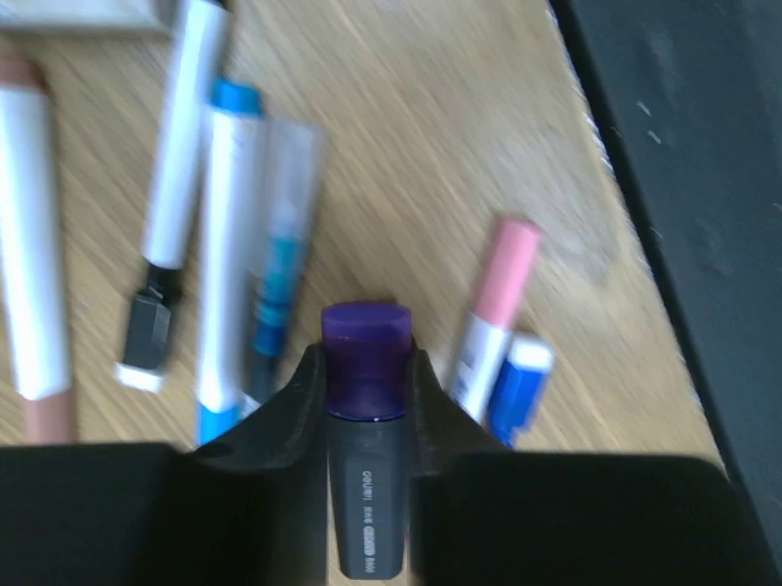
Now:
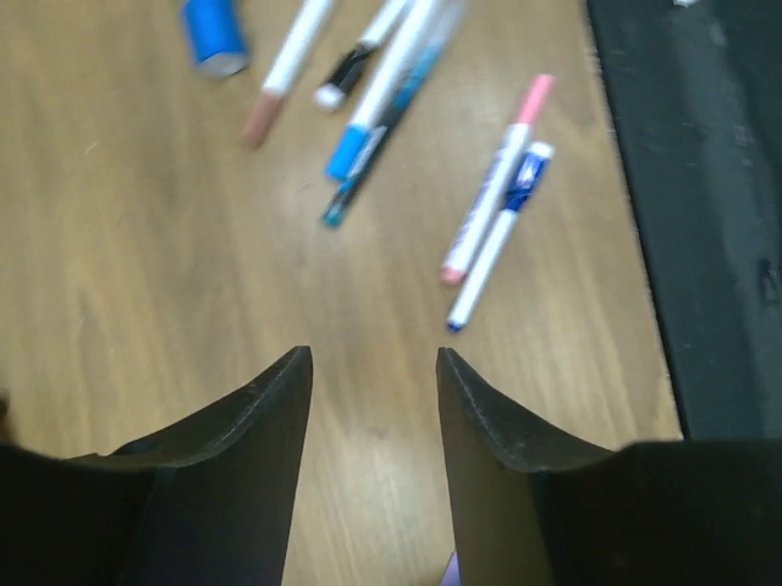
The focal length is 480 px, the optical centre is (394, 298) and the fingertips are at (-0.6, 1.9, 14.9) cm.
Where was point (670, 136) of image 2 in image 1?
[751, 235]
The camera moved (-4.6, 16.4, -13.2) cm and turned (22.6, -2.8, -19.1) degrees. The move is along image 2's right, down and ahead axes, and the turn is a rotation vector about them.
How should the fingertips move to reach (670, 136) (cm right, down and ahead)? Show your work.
Match in image 1: (751, 235)
Lens distortion: small
Without the rotation = (751, 235) rotated by (-22.6, 2.8, 19.1) degrees = (787, 568)
Parallax in y = 568 - 136 = 432 px
Pixels from centre = 568 - 298 = 270 px
Depth = (focal length * move down - pixels from centre * move ahead) / parallax = (480 * 16.4 - 270 * (-13.2)) / 432 = (7872 - (-3564)) / 432 = 11436 / 432 = 26.5 cm
Right of the camera: about 15.5 cm
Down from the camera: about -9.1 cm
From the fingertips = (right, down, depth) - fingertips = (15.5, -9.1, 26.5) - (-0.6, 1.9, 14.9) = (16.1, -11.0, 11.6) cm
If I closed now, would that point be between the fingertips? no
